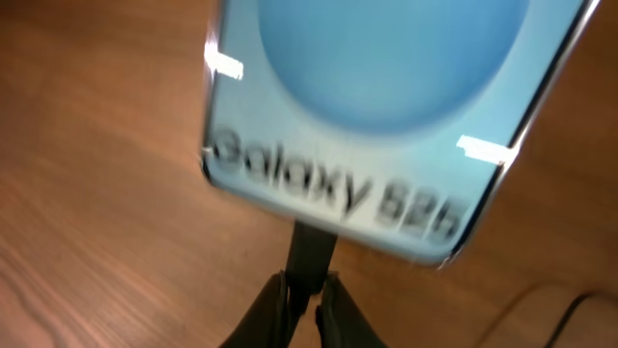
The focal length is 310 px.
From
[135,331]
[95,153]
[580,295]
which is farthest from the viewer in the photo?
[95,153]

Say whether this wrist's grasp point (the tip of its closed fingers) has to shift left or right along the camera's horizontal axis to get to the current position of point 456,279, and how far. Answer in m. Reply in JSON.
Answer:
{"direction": "right", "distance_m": 0.141}

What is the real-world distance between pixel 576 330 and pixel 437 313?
4.32 inches

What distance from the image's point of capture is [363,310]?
30.1 cm

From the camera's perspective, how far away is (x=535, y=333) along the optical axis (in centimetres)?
26.7

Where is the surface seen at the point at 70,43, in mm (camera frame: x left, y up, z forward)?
(386, 214, 509)

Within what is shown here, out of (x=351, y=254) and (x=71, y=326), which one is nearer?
(x=351, y=254)

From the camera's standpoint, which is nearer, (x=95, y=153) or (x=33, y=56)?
(x=95, y=153)

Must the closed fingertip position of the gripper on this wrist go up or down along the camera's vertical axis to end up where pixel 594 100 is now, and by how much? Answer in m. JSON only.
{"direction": "up", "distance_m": 0.108}

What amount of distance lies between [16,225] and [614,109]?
0.72m

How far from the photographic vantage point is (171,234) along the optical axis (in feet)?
1.21

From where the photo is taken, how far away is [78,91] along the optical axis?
1.548 feet

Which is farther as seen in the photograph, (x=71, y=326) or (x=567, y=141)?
(x=71, y=326)

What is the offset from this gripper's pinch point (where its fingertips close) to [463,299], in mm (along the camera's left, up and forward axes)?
(-145, -81, 191)

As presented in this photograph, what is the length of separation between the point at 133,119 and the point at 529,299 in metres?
0.50

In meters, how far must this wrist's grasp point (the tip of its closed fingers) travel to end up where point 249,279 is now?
0.26

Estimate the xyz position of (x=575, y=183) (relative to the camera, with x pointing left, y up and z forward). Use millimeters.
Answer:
(-256, -9, 293)

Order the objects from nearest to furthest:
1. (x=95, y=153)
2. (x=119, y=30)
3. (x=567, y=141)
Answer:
(x=567, y=141) → (x=95, y=153) → (x=119, y=30)

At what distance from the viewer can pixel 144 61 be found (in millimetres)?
460

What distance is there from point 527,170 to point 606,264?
0.325 feet

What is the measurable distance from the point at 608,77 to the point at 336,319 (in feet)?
1.34

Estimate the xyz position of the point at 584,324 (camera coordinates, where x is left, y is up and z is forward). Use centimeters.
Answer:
(-23.5, -12.7, 26.2)

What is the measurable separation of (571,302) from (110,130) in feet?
1.83

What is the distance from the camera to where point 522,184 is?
303mm

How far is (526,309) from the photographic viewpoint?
0.27 meters

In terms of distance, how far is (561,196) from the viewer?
29.3 centimetres

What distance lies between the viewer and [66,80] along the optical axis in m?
0.49
